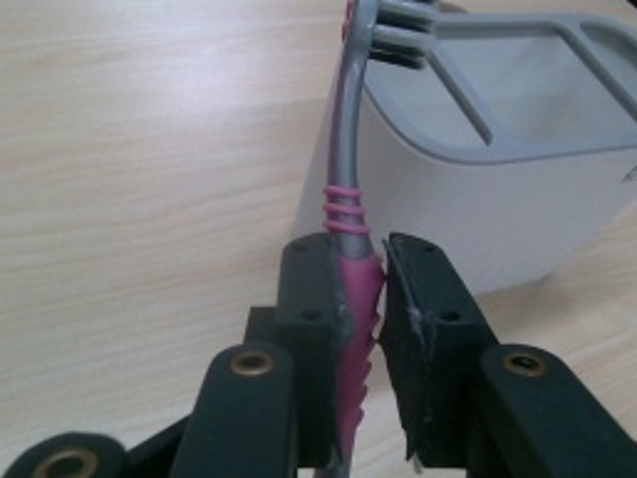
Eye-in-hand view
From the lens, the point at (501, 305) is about 0.279 metres away.
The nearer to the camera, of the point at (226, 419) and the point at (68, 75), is the point at (226, 419).
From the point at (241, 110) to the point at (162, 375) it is 0.169 metres.
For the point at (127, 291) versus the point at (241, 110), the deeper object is the point at (241, 110).
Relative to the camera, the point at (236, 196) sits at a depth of 0.280 metres.
